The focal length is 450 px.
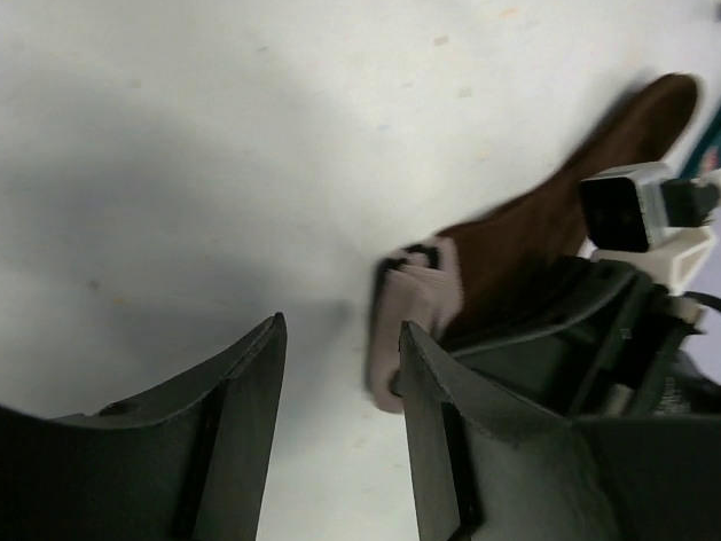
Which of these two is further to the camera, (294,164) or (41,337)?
(294,164)

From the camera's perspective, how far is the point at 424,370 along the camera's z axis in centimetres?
9.7

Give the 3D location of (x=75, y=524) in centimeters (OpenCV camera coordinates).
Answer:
(-3.0, 2.7, 4.7)

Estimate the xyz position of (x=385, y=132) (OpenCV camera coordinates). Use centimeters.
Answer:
(0.9, -4.9, 16.1)

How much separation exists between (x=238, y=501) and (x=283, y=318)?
0.062 meters

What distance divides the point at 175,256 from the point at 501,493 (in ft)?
0.340

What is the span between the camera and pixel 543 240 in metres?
0.256

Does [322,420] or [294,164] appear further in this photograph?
[322,420]

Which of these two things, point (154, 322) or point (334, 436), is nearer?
point (154, 322)

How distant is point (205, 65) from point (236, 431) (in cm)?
8.9

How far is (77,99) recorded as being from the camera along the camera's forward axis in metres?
0.098

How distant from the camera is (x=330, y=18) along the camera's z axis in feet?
0.433

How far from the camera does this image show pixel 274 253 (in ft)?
0.481

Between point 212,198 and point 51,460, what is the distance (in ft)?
0.303

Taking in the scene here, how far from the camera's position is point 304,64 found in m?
0.131

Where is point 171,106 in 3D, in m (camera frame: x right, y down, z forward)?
(-0.047, -0.041, 0.111)

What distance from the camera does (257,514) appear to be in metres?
0.112

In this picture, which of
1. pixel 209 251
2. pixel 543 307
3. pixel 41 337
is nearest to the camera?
pixel 41 337

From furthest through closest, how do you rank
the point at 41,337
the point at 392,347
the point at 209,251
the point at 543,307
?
the point at 543,307 → the point at 392,347 → the point at 209,251 → the point at 41,337

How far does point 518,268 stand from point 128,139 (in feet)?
0.667

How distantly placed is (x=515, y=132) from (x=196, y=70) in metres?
0.158

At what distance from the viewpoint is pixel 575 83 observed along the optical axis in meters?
0.241

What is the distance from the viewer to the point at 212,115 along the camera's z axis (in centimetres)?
11.8
